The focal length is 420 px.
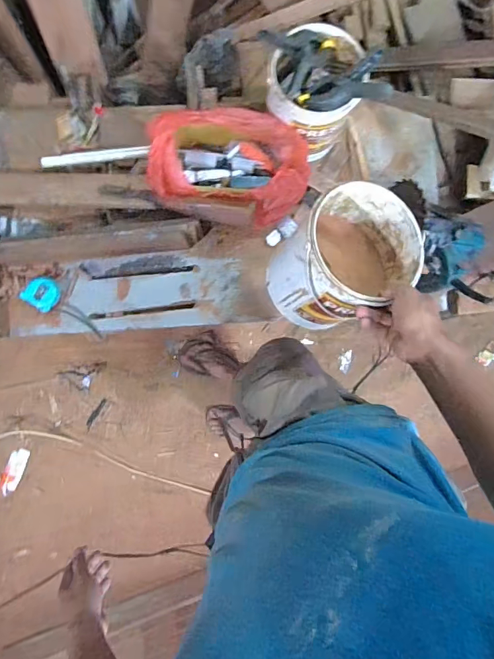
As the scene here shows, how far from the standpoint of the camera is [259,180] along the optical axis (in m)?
0.84

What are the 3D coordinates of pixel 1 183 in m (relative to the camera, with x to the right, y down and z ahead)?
(-0.544, -0.323, 0.940)

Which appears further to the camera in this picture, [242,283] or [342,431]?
[242,283]

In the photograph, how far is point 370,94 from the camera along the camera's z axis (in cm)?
80.1

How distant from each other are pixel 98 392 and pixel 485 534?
138.1 centimetres

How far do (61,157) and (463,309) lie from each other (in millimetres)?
1081

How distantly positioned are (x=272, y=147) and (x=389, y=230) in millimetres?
343

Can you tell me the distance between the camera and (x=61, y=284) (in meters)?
0.93

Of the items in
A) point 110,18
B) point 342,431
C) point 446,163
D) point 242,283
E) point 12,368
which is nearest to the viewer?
point 342,431

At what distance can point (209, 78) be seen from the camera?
4.204 ft

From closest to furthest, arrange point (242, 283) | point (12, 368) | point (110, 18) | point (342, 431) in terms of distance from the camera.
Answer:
1. point (342, 431)
2. point (242, 283)
3. point (110, 18)
4. point (12, 368)

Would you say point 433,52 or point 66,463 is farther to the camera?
point 66,463

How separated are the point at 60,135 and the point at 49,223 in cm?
19.9

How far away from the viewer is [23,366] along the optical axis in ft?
4.72

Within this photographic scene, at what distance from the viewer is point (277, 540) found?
1.053 ft

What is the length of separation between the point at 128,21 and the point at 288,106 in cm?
80.7

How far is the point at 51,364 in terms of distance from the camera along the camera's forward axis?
1.45 m

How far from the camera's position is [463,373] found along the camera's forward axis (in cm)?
46.9

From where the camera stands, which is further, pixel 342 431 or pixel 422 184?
pixel 422 184

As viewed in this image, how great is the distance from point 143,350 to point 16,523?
75.3 centimetres

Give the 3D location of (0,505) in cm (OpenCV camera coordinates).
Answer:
(-85.5, 61.0, 145.7)

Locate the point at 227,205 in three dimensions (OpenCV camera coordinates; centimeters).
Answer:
(-3.8, -24.7, 84.2)

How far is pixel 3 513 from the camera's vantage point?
146.0 cm
